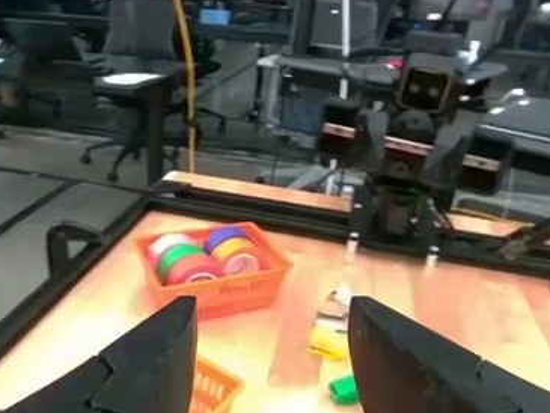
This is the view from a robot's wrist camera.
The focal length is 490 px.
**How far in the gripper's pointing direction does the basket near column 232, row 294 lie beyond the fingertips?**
About 37.0 cm.

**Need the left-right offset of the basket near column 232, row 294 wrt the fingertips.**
0.4 cm to the left.

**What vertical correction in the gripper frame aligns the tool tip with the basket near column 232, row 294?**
18.5 cm down.

